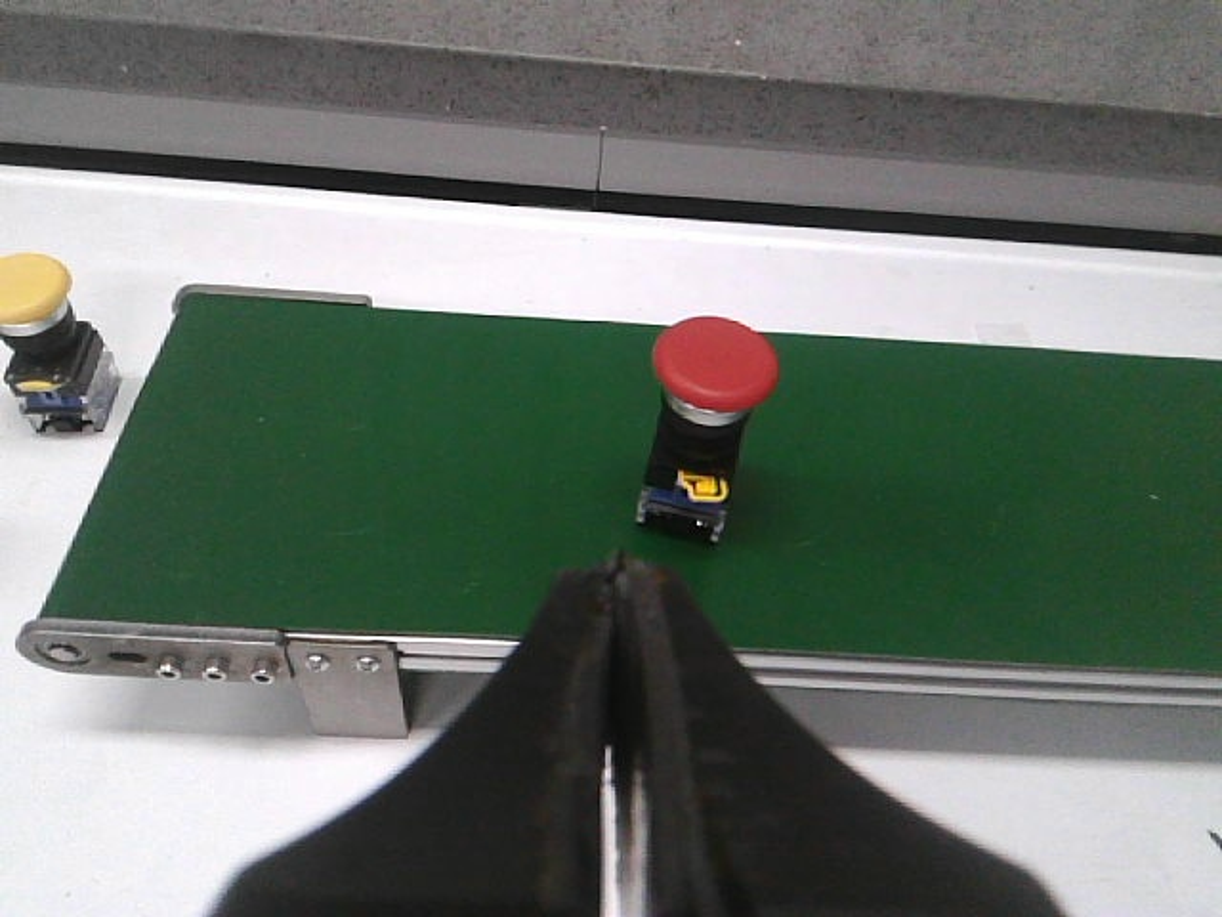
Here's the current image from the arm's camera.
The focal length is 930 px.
1. If this photo were mirrored by mistake, on which side of the yellow button at pixel <35, 281> would the red button at pixel <715, 363> appear, left or right?
Left.
2. Does moving the yellow button at pixel <35, 281> a short way to the left in the image take it farther from the red button at pixel <715, 363>?
Yes.
